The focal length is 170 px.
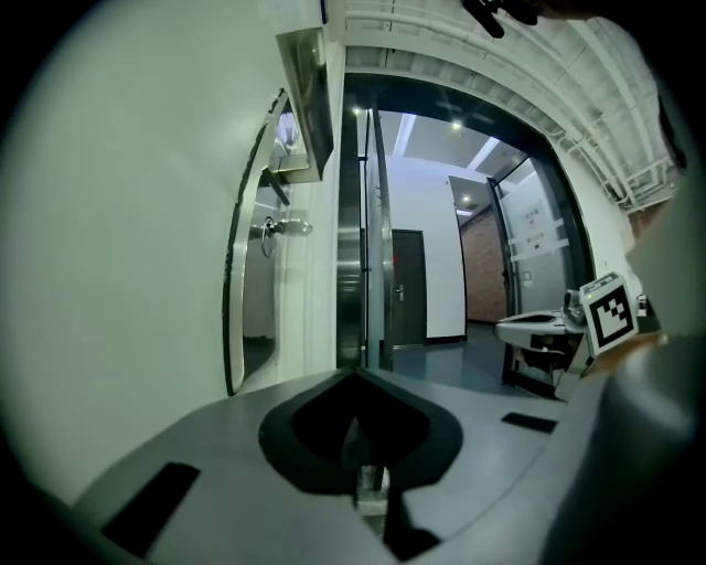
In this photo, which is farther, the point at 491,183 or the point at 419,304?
the point at 419,304

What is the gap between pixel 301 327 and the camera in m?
0.186

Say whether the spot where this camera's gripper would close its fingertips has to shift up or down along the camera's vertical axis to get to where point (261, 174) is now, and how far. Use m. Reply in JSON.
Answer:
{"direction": "up", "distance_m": 0.146}

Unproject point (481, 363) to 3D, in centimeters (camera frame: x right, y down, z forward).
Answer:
(178.7, 111.7, 182.0)

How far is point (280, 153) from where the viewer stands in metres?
0.139

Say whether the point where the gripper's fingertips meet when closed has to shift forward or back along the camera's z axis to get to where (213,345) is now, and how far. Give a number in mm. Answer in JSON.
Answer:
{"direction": "back", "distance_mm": 22}

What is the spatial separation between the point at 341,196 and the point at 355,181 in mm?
86

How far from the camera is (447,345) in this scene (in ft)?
9.385

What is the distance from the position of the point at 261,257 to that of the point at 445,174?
202.13 inches

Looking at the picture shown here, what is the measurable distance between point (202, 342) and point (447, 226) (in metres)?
4.260

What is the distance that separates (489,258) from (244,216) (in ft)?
17.416

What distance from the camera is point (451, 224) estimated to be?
134.84 inches

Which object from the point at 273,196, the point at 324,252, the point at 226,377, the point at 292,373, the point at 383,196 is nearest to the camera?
the point at 226,377

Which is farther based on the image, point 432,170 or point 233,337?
point 432,170

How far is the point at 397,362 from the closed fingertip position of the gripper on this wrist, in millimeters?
2587

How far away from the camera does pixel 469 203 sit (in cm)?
372.9

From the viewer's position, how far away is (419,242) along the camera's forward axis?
3384 mm

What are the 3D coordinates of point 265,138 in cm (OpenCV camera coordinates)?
(-8.3, -14.0, 12.0)

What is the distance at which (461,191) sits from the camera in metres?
3.697

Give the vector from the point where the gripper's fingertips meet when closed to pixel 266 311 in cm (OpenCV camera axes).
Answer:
(-8.6, -2.7, 3.2)

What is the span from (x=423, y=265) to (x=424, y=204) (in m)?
1.477

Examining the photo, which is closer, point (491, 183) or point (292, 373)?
point (292, 373)

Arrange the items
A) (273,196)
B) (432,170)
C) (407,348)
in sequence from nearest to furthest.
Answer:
(273,196), (407,348), (432,170)

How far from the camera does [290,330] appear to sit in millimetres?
178

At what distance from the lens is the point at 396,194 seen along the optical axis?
3523 mm

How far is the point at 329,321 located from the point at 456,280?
12.438 ft

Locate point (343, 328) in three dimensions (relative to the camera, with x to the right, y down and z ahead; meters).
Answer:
(-0.023, 0.128, 0.458)
